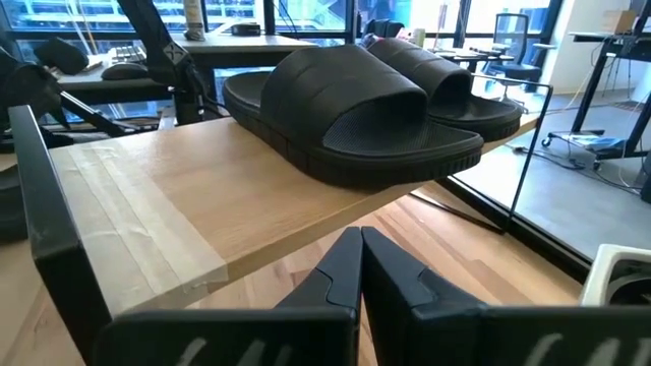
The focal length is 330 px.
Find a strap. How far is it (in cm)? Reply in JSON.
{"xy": [327, 79], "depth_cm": 19.9}
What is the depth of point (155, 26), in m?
0.564
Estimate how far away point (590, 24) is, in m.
3.685
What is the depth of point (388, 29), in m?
3.656
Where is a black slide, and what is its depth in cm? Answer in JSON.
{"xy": [333, 108], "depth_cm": 18.3}
